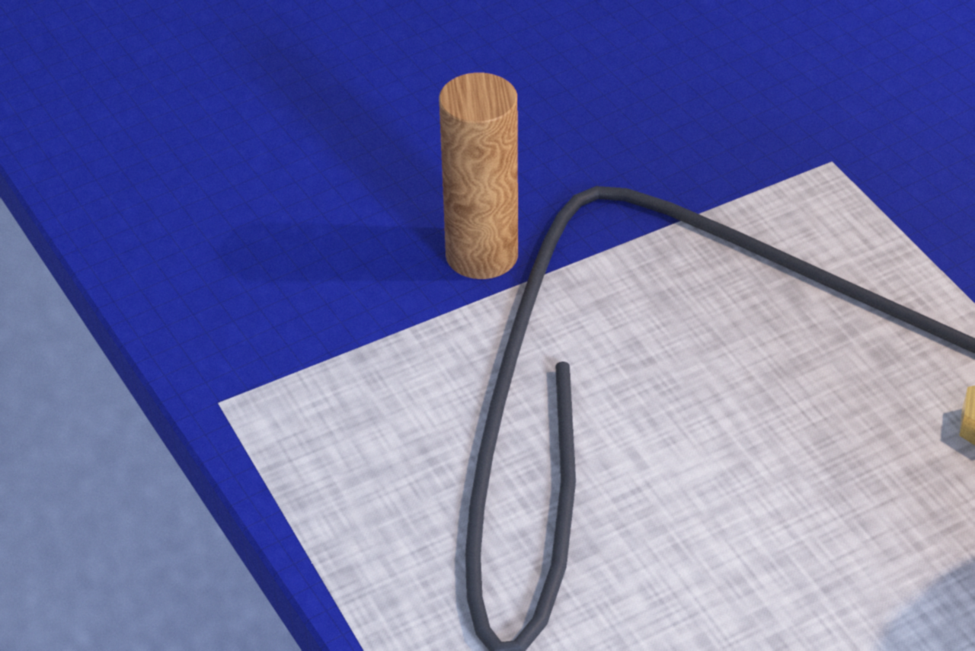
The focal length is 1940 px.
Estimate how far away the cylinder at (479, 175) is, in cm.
81.3
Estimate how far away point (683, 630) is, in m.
0.717
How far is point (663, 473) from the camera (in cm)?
76.9
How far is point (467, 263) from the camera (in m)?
0.840
